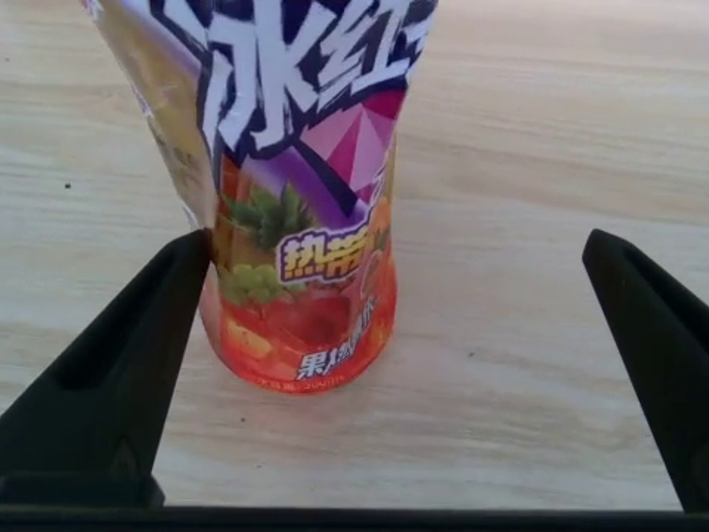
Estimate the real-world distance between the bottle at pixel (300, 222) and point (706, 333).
around 7.9 centimeters

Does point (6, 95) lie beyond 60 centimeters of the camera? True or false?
false

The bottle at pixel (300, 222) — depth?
around 9.8 centimeters

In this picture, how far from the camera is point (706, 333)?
around 8.5 centimeters

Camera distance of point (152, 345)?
around 8.9 centimeters

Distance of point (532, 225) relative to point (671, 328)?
around 13.7 centimeters

